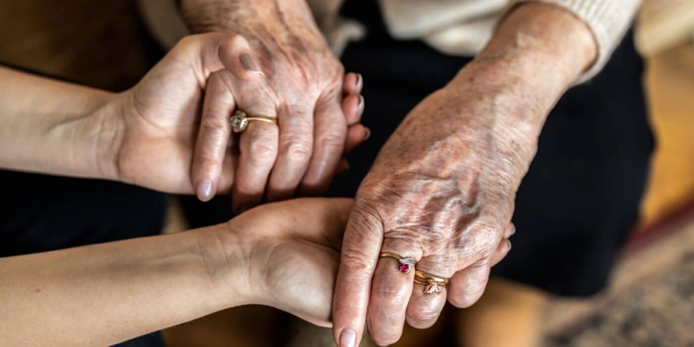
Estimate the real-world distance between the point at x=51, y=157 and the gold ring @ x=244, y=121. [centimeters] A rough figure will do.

9 centimeters

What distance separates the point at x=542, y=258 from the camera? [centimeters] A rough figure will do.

46 centimeters

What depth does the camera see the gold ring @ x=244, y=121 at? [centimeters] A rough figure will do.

38 centimeters

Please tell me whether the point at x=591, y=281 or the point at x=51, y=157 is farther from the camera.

the point at x=591, y=281

